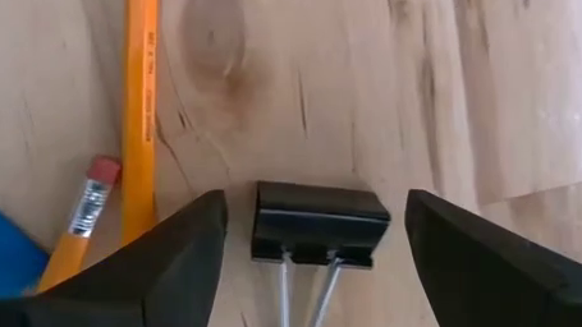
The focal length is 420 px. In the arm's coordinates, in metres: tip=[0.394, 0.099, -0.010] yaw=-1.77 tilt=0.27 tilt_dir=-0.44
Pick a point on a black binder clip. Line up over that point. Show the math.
Black binder clip: pixel (321, 224)
Going straight down, the gripper lands at: (322, 204)
Gap right in the picture ≈ -0.001 m
Gap up in the picture ≈ -0.003 m
Picture right, in the arm's axes = (cos(yaw), sin(yaw)) = (cos(-1.77), sin(-1.77)) = (-0.198, -0.980)
Picture up, in the arm's axes = (-sin(yaw), cos(yaw)) = (0.980, -0.198)
Move = gap right × picture right + gap up × picture up = -0.001 × (-0.198, -0.980) + (-0.003) × (0.980, -0.198) = (-0.003, 0.002) m
New position = tip + move = (0.394, 0.099) + (-0.003, 0.002) = (0.391, 0.101) m
Length of the move = √((-0.003)² + 0.002²) = 0.004 m
Lined up before the move (within 0.02 m)? 0.004 < 0.02, so yes
